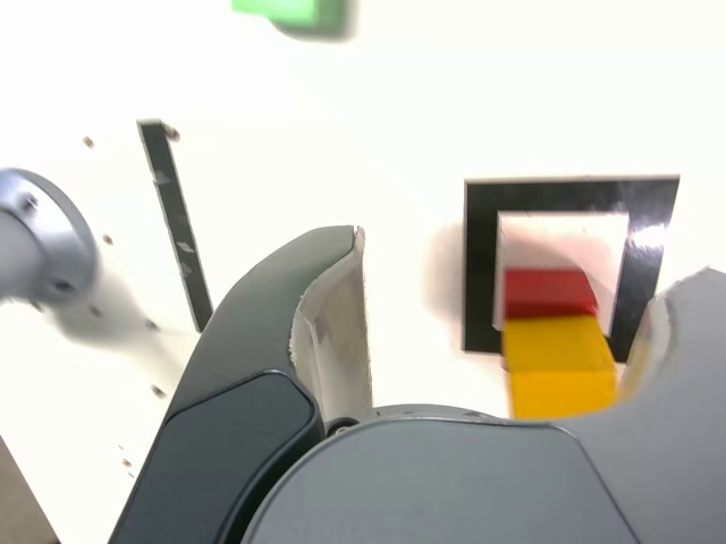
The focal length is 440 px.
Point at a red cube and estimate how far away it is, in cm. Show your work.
Pixel: (548, 290)
Edges: (504, 293), (593, 293)
Size in the image = 593 - 504 = 89 px
Real size ≈ 4.2 cm
Distance from the camera = focal length · real size / size in the image = 440 · 4.2 / 89 = 20.8 cm
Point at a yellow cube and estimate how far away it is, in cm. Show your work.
Pixel: (563, 364)
Edges: (510, 370), (614, 361)
Size in the image = √((614 - 510)² + (370 - 361)²) = 104 px
Real size ≈ 3.9 cm
Distance from the camera = focal length · real size / size in the image = 440 · 3.9 / 104 = 16.5 cm
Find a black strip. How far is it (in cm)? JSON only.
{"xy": [177, 238], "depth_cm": 29.3}
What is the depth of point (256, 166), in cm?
25.6
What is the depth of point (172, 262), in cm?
30.2
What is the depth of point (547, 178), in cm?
21.9
